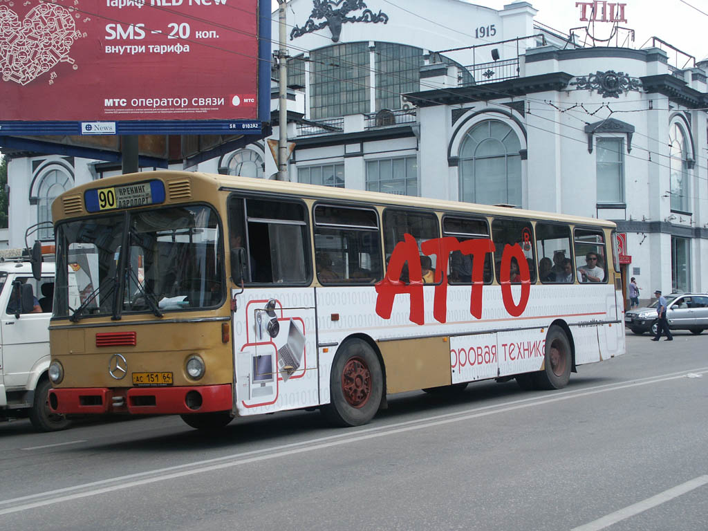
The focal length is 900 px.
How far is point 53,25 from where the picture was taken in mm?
19453

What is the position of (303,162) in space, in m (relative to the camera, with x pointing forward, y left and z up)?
(41.19, 2.29, 4.73)

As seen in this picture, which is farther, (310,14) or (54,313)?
(310,14)

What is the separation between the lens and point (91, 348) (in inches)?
384

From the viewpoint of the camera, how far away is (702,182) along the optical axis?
140ft

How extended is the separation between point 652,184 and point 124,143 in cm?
2571

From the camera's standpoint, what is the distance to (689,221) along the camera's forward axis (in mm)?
41406

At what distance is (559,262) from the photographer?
15.0m

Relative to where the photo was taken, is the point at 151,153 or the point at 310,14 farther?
the point at 310,14

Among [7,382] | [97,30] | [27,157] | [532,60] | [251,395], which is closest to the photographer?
[251,395]

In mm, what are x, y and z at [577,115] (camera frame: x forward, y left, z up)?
(37250, -9260, 6226)

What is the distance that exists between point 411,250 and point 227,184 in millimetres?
3299

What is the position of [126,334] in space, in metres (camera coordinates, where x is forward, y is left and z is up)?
(9.45, 2.39, -0.73)

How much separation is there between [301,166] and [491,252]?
1128 inches

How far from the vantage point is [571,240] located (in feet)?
50.5

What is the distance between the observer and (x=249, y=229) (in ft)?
31.4

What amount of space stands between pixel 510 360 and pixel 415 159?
26.7 metres

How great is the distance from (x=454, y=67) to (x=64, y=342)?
3143 centimetres

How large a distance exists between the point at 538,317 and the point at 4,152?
35.3 m

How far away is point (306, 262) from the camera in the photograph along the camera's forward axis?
10.3 meters

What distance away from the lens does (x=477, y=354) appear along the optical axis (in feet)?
42.3

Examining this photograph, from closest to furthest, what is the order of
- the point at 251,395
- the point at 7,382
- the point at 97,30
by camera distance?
the point at 251,395 < the point at 7,382 < the point at 97,30

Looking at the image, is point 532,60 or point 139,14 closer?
point 139,14
